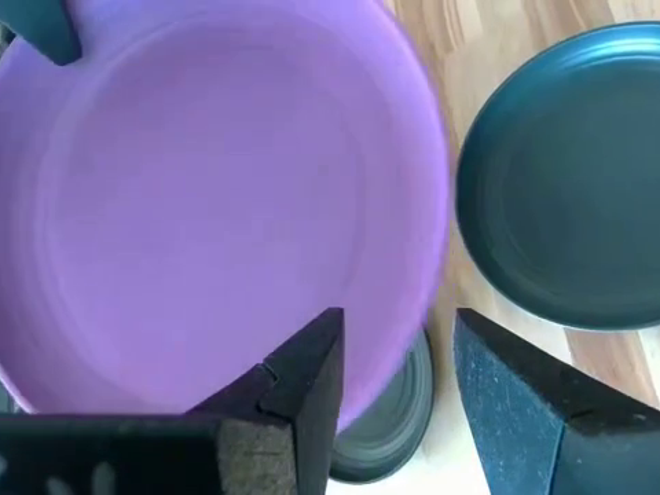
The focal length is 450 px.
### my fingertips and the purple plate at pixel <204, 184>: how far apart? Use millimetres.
116 millimetres.

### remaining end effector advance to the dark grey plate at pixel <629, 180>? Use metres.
0.192 metres.

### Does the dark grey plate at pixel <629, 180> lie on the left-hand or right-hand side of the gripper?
Right.

